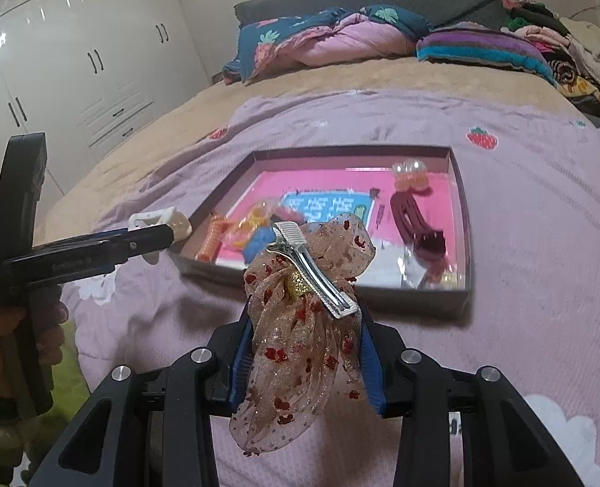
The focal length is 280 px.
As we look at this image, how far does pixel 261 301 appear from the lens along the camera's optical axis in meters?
0.113

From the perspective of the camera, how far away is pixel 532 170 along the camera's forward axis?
0.913 ft

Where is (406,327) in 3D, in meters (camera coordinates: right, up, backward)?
(0.084, -0.067, -0.199)

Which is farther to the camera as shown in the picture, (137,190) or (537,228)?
(137,190)

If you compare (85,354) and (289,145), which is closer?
(85,354)

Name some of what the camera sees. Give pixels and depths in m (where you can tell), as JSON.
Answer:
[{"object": "sheer bow hair clip", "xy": [303, 326], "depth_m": 0.105}, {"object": "orange coil hair tie", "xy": [209, 241]}, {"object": "shallow box", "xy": [464, 228], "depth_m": 0.217}]

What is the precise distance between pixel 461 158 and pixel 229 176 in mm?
344

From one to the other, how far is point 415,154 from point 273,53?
3.777ft

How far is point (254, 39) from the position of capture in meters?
1.120

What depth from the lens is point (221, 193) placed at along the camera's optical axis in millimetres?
373

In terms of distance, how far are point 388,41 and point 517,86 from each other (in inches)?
26.49

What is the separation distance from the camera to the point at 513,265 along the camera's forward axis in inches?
7.88

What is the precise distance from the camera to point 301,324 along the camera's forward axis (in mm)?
105

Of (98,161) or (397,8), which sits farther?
(98,161)

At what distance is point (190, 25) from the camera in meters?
2.026

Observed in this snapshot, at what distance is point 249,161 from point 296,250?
0.339m

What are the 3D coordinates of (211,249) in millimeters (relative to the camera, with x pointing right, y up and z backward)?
(-105, -8, -313)

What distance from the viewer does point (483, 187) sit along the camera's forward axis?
0.285m
